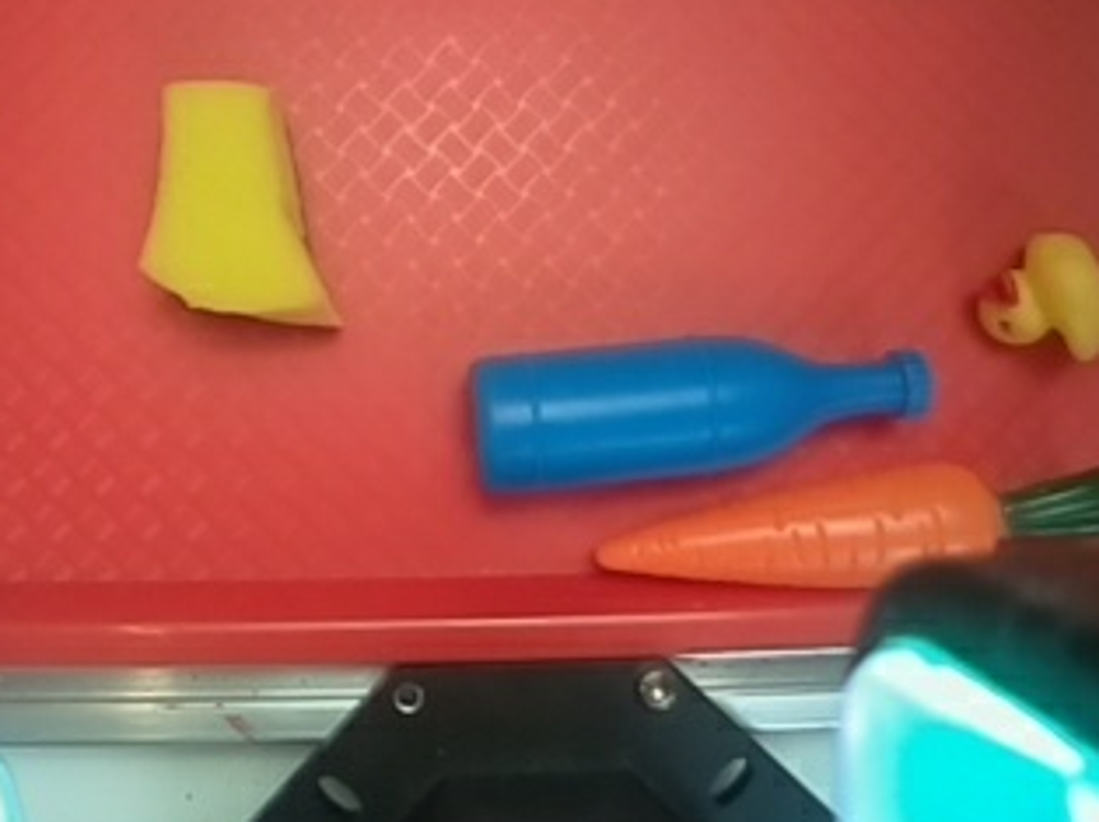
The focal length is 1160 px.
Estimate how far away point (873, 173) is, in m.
0.289
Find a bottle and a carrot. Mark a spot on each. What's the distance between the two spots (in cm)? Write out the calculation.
Bottle: at (670, 411), depth: about 25.7 cm
Carrot: at (810, 522), depth: about 26.2 cm
Gap across the image: about 4.2 cm
Depth gap = 26.2 - 25.7 = 0.5 cm
Straight-line distance = sqrt(gap across the image^2 + depth gap^2) = sqrt(4.2^2 + 0.5^2) = 4.2 cm
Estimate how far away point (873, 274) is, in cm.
28.6
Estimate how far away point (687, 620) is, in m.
0.262
